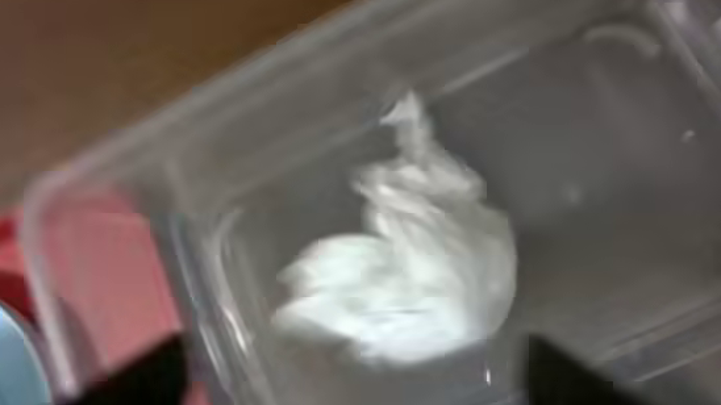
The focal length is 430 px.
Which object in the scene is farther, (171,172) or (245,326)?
(245,326)

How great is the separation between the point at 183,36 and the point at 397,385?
258 mm

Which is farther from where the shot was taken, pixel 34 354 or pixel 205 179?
pixel 34 354

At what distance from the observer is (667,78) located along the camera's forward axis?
9.42 inches

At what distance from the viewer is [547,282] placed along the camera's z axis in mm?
241

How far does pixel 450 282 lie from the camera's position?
0.21m

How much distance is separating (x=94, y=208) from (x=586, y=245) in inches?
11.85

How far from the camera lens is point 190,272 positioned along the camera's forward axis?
262 millimetres

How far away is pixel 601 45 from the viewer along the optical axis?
0.24 m

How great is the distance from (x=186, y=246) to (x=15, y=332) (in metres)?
0.12

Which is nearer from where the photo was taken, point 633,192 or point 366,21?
point 366,21

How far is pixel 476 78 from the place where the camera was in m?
0.25

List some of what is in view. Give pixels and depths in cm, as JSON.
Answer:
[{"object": "crumpled napkin", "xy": [399, 270], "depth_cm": 21.7}]

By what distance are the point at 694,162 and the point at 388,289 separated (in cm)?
18.5

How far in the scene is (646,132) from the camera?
243 mm

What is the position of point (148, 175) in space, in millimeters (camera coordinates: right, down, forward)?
(-98, -12, 196)

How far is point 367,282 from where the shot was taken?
0.22m

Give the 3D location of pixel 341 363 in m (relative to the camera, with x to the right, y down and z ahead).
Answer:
(-0.011, 0.094, 0.249)
